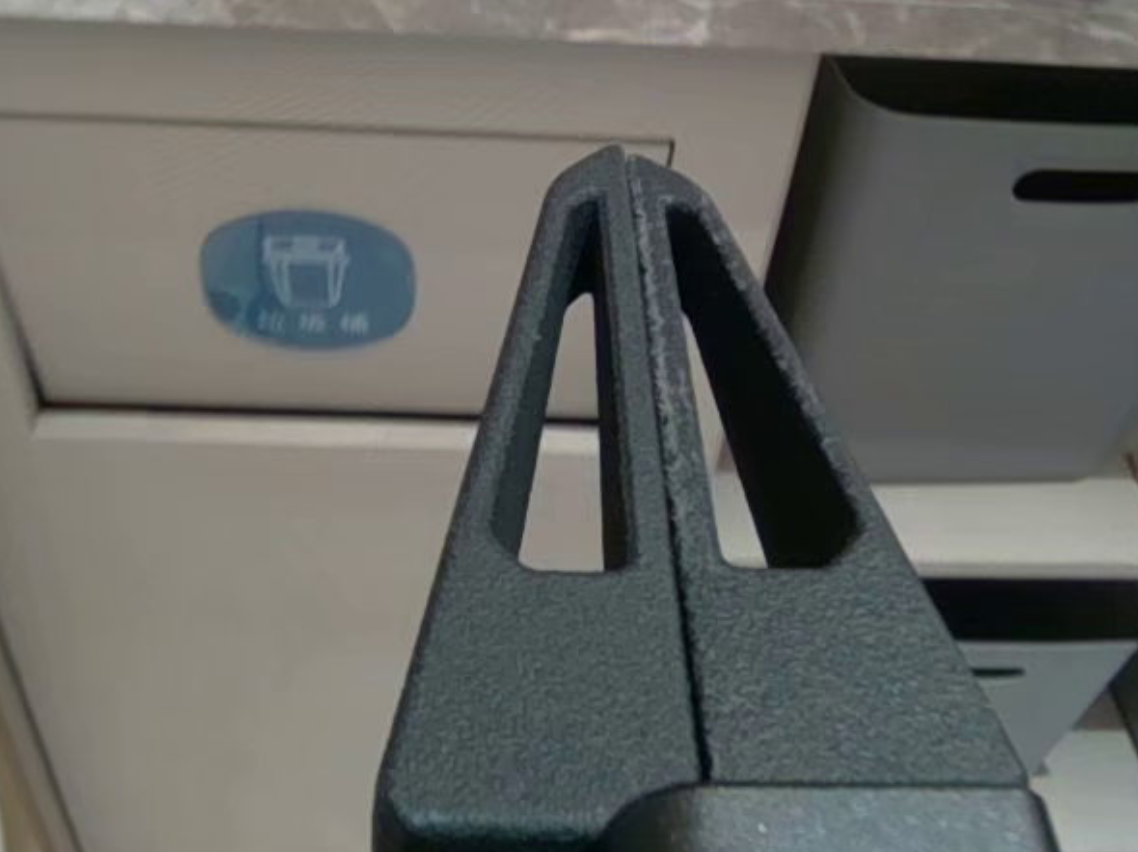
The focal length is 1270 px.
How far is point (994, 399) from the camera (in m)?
0.756
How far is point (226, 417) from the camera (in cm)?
67.4
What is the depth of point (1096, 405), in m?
0.767
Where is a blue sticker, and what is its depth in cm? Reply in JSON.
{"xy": [307, 274], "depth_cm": 59.9}
